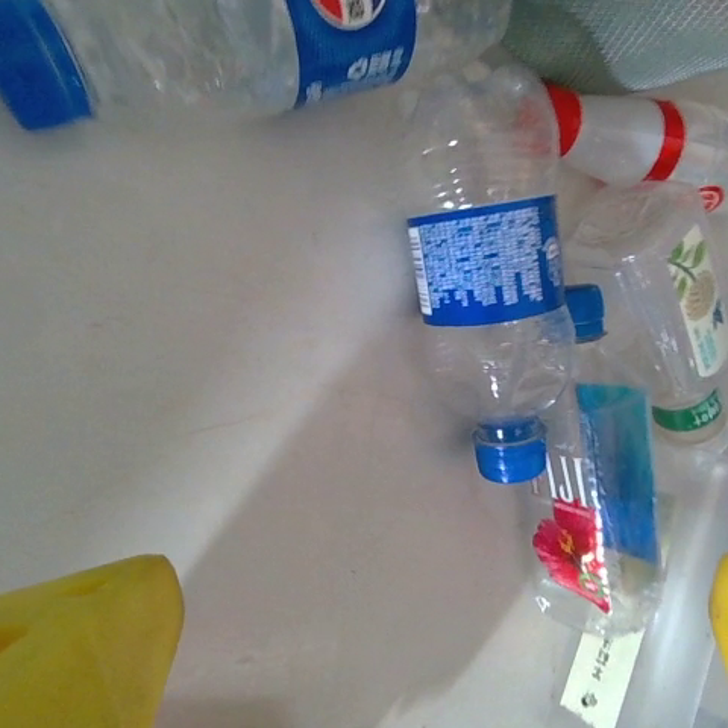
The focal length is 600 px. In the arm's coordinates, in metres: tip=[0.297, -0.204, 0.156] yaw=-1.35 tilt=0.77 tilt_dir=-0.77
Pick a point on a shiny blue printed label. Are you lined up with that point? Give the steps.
Shiny blue printed label: pixel (486, 261)
Where the gripper would land if lowered vertically: (187, 453)
Gap right in the image ≈ 0.088 m
Gap up in the image ≈ 0.063 m
Image right, in the arm's axes = (cos(yaw), sin(yaw)) = (cos(-1.35), sin(-1.35)) = (0.219, -0.976)
Image up, in the arm's axes = (-sin(yaw), cos(yaw)) = (0.976, 0.219)
Move = gap right × image right + gap up × image up = 0.088 × (0.219, -0.976) + 0.063 × (0.976, 0.219) = (0.081, -0.072) m
Target = tip + move = (0.297, -0.204) + (0.081, -0.072) = (0.378, -0.276) m
Distance to move = √(0.081² + (-0.072)²) = 0.108 m
Lined up (within 0.02 m)? 0.108 ≥ 0.02, so no
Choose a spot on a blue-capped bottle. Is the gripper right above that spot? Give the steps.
Blue-capped bottle: pixel (483, 137)
Where the gripper would land if lowered vertically: (187, 453)
Gap right in the image ≈ 0.089 m
Gap up in the image ≈ 0.107 m
Image right, in the arm's axes = (cos(yaw), sin(yaw)) = (cos(-1.35), sin(-1.35)) = (0.219, -0.976)
Image up, in the arm's axes = (-sin(yaw), cos(yaw)) = (0.976, 0.219)
Move = gap right × image right + gap up × image up = 0.089 × (0.219, -0.976) + 0.107 × (0.976, 0.219) = (0.124, -0.063) m
Target = tip + move = (0.297, -0.204) + (0.124, -0.063) = (0.421, -0.267) m
Distance to move = √(0.124² + (-0.063)²) = 0.139 m
Lined up (within 0.02 m)? 0.139 ≥ 0.02, so no
